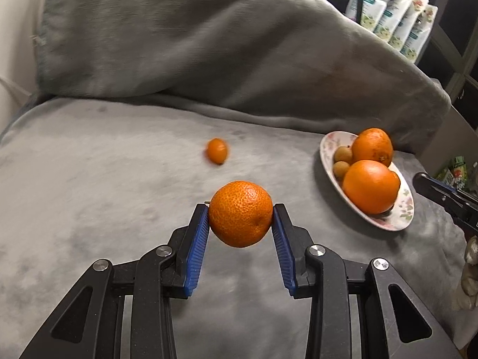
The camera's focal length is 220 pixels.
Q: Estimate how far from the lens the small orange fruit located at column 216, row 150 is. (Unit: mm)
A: 232
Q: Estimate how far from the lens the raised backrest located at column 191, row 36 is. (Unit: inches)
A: 8.6
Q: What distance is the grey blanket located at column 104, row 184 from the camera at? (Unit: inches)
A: 6.9
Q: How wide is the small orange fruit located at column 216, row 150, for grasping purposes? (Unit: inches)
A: 1.0
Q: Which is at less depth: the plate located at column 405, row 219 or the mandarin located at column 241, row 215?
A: mandarin
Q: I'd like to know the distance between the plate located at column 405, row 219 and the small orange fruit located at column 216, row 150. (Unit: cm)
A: 26.4
